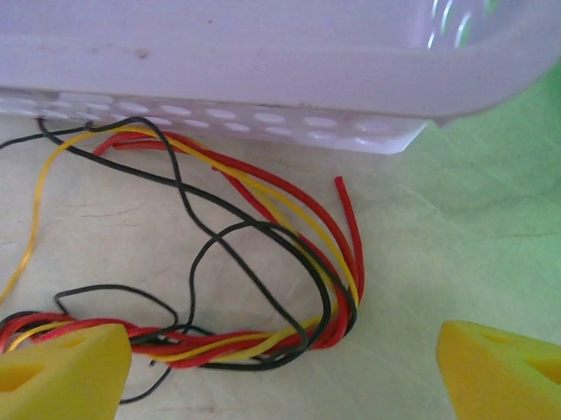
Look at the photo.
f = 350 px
The surface at 205,388 is how far from the camera in inches?
=> 5.3 inches
Camera distance of the surface at 210,153 in inches?
=> 5.0 inches
What distance is the surface at 325,375 from the camera at in inches?
=> 5.0 inches
Camera-to-surface at 372,184 range in inches?
=> 5.1 inches
So how far away from us is the surface at 433,124 in this picture in inches?
=> 5.0 inches
Find the depth of the surface at 22,310. I need it in inches.
=> 6.1 inches
Estimate depth: the surface at 365,269. I need it in inches.
=> 5.0 inches
